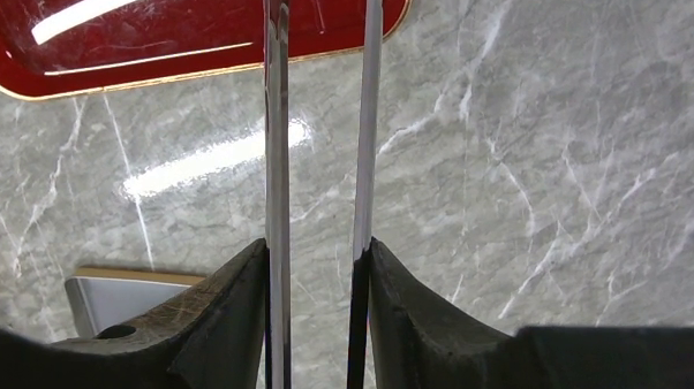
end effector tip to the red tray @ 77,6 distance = 20 cm
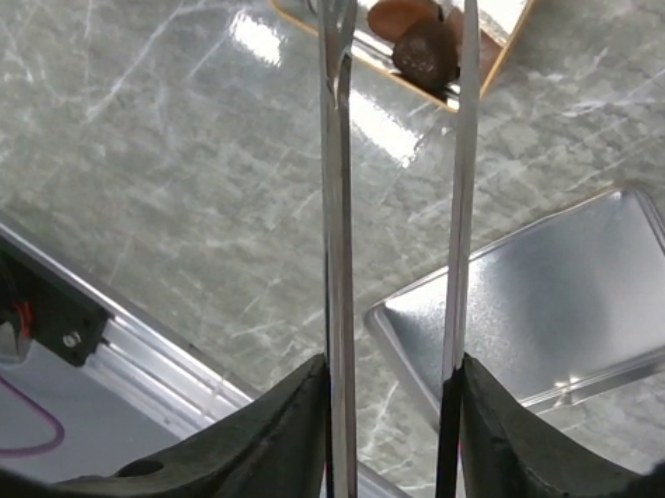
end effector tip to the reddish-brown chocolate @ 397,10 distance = 20 cm
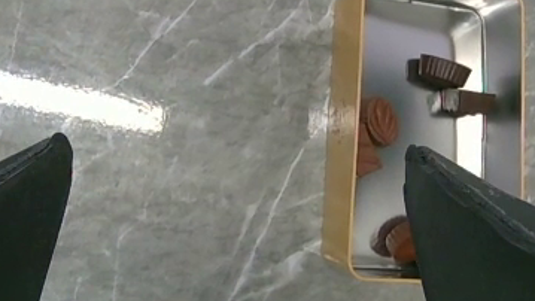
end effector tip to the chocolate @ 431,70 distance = 27 cm
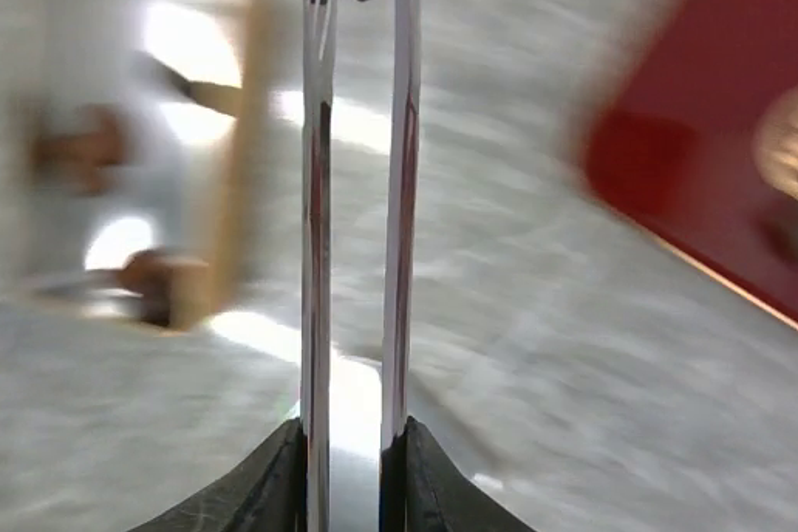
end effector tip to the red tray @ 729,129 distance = 28 cm
